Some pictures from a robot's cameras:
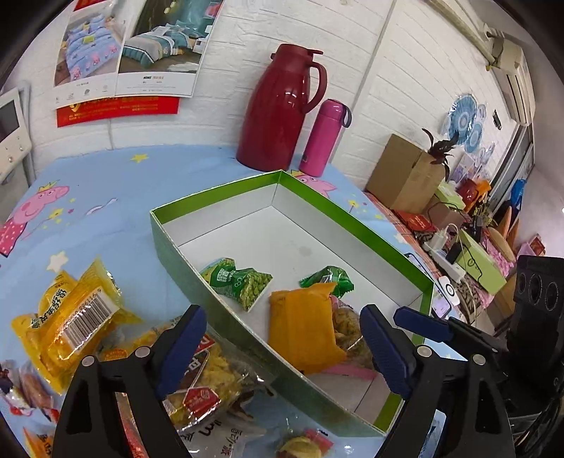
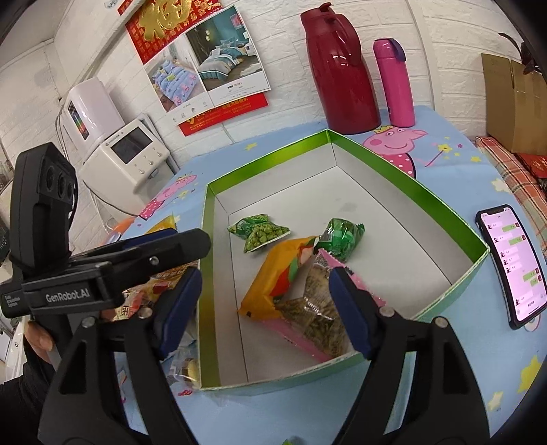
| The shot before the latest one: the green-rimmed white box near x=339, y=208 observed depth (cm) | 28.6 |
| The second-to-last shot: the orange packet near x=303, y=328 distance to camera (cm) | 18.2 |
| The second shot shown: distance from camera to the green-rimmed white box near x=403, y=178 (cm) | 16.3 |
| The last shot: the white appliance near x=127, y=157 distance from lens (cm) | 62.4 |
